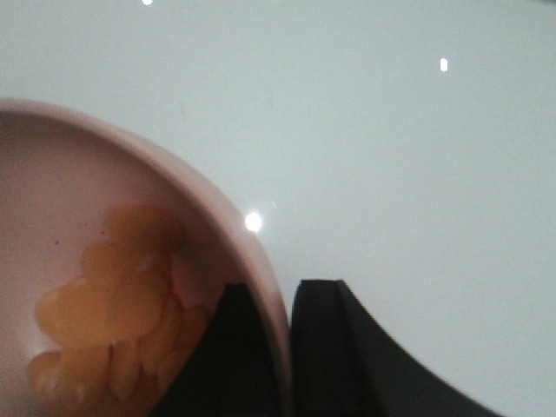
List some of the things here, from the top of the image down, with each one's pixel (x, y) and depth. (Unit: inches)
orange segment: [135, 228]; 5.5 in
orange segment: [103, 264]; 5.6 in
orange segment: [85, 305]; 5.7 in
orange segment: [135, 307]; 5.8 in
orange segment: [49, 317]; 5.7 in
orange segment: [195, 321]; 5.7 in
orange segment: [155, 346]; 5.8 in
orange segment: [125, 365]; 5.8 in
orange segment: [170, 367]; 5.7 in
orange segment: [68, 381]; 5.6 in

